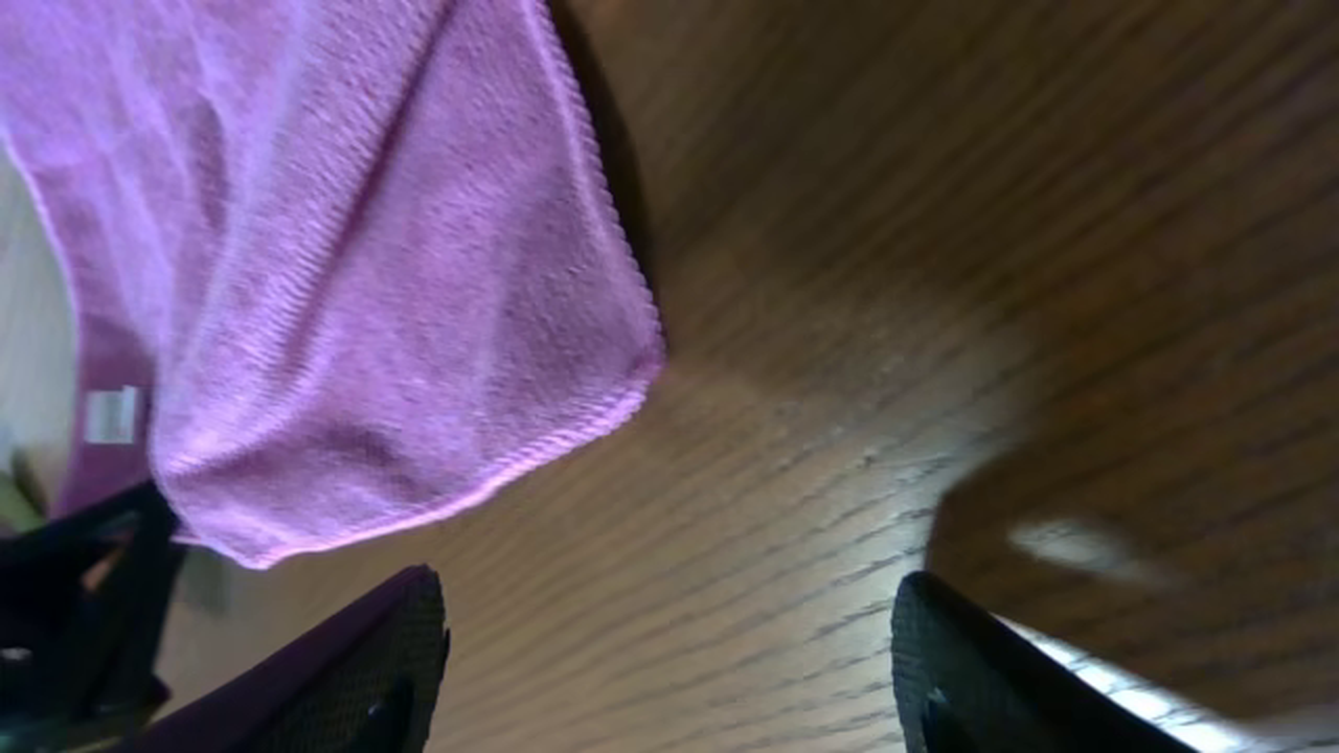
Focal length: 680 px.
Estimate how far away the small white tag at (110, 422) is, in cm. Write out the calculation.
True span ≈ 1.9 cm
Edge pixels: (110, 392), (110, 444)
Apparent span = 444 - 392 = 52 px
Distance = focal length * true span / apparent span = 680 * 1.9 / 52 = 24.8 cm
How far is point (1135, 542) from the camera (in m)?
0.08
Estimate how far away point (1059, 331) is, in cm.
8.2
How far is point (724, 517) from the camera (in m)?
0.12
